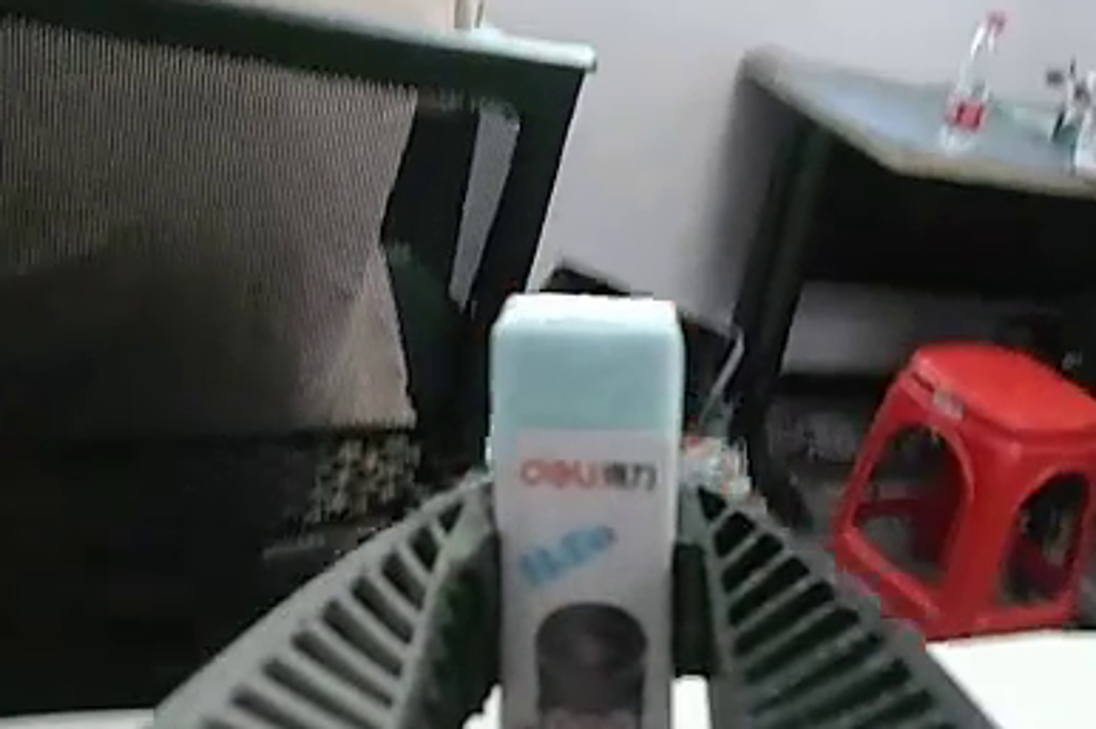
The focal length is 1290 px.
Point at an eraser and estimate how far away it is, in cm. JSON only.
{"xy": [586, 395], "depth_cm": 12.3}
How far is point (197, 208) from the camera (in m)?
0.72
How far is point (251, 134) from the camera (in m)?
0.72
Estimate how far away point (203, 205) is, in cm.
72.2
